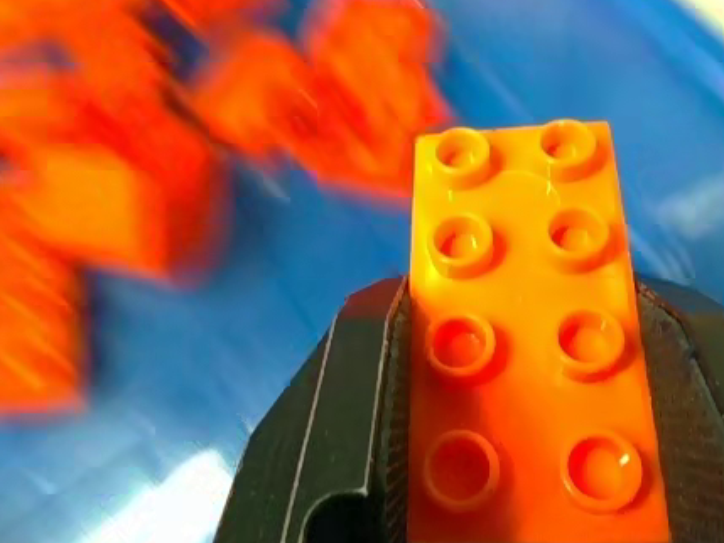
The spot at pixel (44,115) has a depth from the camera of 0.18 m.
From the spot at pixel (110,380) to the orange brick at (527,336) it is 0.11 m.
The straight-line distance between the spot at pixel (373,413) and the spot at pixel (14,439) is 0.13 m.
